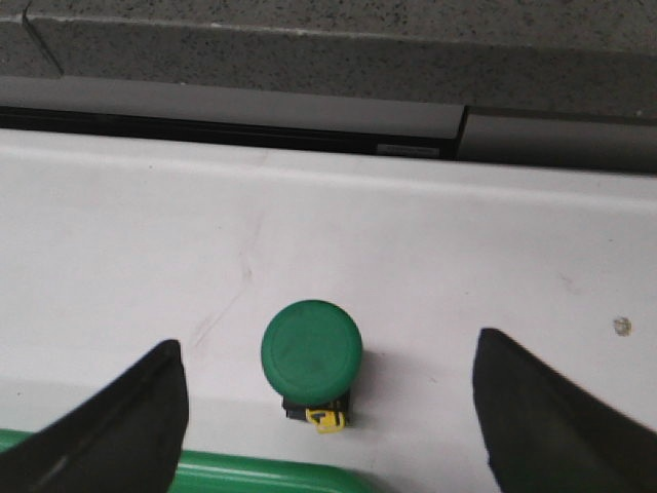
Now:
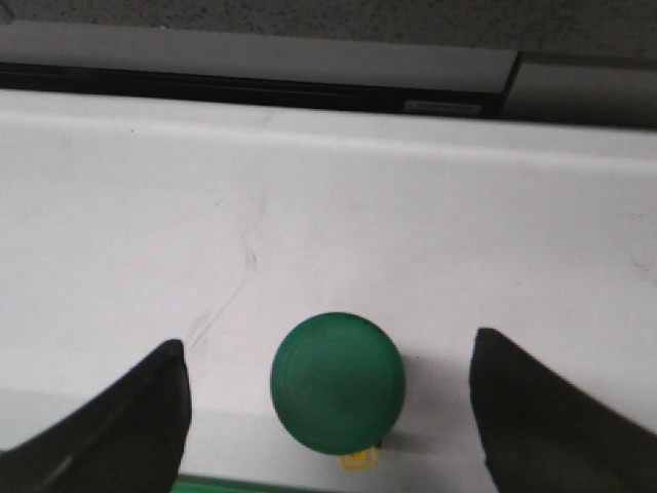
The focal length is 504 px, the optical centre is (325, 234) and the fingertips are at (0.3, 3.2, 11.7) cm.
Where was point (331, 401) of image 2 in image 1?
[306, 363]
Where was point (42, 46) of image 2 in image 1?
[81, 97]
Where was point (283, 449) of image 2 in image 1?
[271, 428]
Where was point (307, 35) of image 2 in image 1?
[297, 91]
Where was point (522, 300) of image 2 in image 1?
[468, 305]
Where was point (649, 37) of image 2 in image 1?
[557, 95]
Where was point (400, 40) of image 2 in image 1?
[369, 96]
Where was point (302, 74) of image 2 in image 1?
[293, 121]
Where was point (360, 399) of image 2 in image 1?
[328, 362]
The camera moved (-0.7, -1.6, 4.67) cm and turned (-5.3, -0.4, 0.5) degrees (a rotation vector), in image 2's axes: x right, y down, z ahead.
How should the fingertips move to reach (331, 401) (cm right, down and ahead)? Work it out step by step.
Match in image 1: (306, 363)
Lens distortion: small
Without the rotation = (306, 363) rotated by (5.3, 0.4, -0.5) degrees = (311, 314)
Parallax in y = 314 - 401 = -87 px
Pixels from centre = 314 - 234 = 80 px
Depth = (focal length · move down - pixels from centre · move ahead) / parallax = (504 · (-1.6) - 80 · 4.67) / (-87) = (-806.4 - 373.6) / (-87) = -1180 / (-87) = 13.6 cm
Right of the camera = (x - centre x) · depth / focal length = (331 - 325) · 13.6 / 504 = 0.2 cm
Down from the camera = (y - centre y) · depth / focal length = (401 - 234) · 13.6 / 504 = 4.5 cm
Offset = (right, down, depth) - fingertips = (0.2, 4.5, 13.6) - (0.3, 3.2, 11.7) = (-0.1, 1.3, 1.9) cm
Would closing now pinch that exact spot? no
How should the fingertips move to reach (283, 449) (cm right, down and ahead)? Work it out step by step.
Match in image 1: (271, 428)
Lens distortion: small
Without the rotation = (271, 428) rotated by (5.3, 0.4, -0.5) degrees = (278, 376)
Parallax in y = 376 - 449 = -73 px
Pixels from centre = 376 - 234 = 142 px
Depth = (focal length · move down - pixels from centre · move ahead) / parallax = (504 · (-1.6) - 142 · 4.67) / (-73) = (-806.4 - 663.14) / (-73) = -1469.54 / (-73) = 20.1 cm
Right of the camera = (x - centre x) · depth / focal length = (283 - 325) · 20.1 / 504 = -1.7 cm
Down from the camera = (y - centre y) · depth / focal length = (449 - 234) · 20.1 / 504 = 8.6 cm
Offset = (right, down, depth) - fingertips = (-1.7, 8.6, 20.1) - (0.3, 3.2, 11.7) = (-2.0, 5.4, 8.4) cm
Would closing now pinch that exact spot? no
